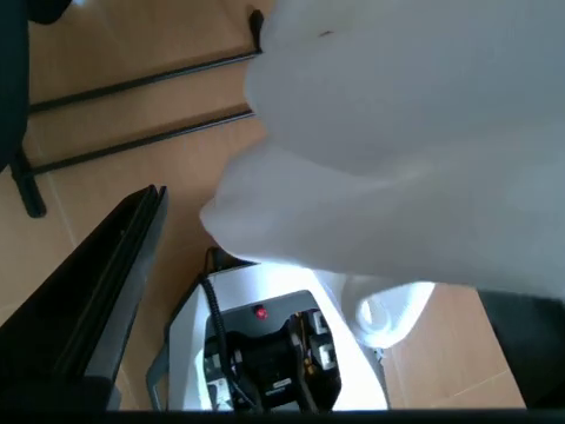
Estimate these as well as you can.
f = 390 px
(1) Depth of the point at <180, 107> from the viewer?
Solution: 1.091 metres
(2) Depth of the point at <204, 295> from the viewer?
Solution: 0.884 metres
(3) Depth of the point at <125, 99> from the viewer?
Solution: 1.057 metres
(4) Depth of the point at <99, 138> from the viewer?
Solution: 1.052 metres
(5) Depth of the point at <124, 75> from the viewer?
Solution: 1.051 metres
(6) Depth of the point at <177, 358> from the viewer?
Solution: 0.876 metres
